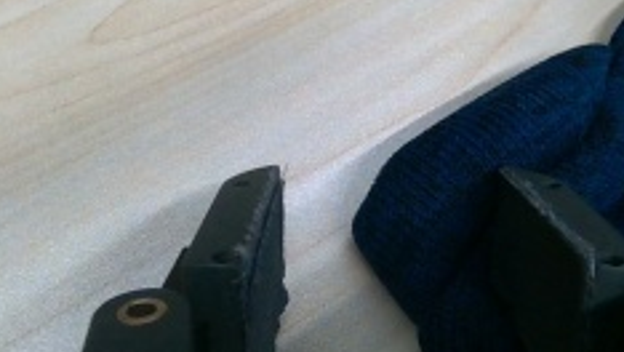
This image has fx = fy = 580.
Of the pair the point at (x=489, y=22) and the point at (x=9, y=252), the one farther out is the point at (x=489, y=22).
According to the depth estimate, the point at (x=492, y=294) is 3.6 in from the camera.
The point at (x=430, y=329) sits 4.2 in from the camera.
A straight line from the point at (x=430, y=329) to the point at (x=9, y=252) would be 3.1 in long.
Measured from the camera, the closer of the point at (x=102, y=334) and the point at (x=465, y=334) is the point at (x=102, y=334).
